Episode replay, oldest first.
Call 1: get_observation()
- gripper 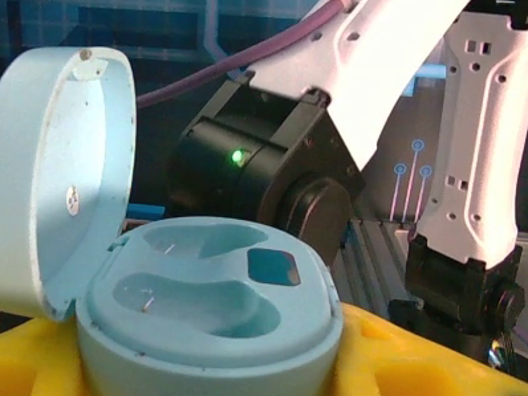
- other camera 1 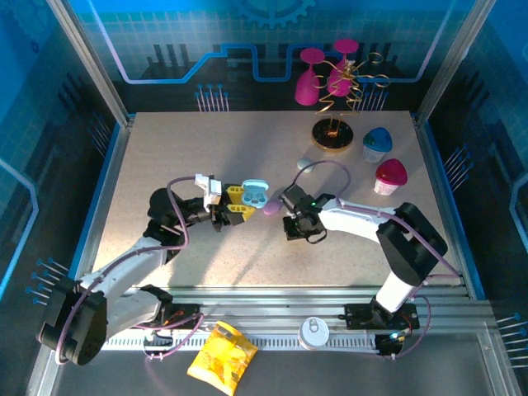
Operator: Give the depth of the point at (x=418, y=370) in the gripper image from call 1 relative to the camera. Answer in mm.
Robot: 74 mm.
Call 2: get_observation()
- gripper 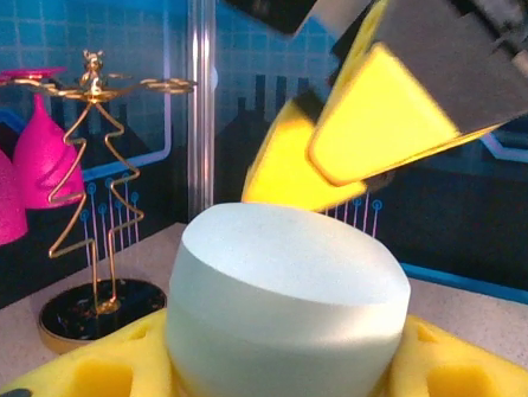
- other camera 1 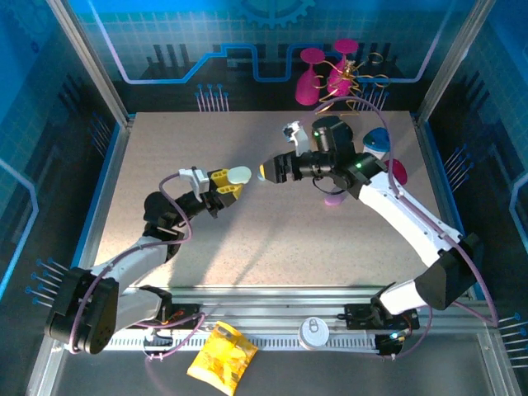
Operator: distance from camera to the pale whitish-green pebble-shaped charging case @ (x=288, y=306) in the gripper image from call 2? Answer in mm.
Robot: 61 mm.
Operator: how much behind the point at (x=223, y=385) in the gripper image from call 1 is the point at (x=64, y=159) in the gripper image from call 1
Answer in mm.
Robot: 22 mm.
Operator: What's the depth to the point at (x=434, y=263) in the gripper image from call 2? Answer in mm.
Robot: 784 mm.
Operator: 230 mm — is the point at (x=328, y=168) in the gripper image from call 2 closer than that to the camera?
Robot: Yes.
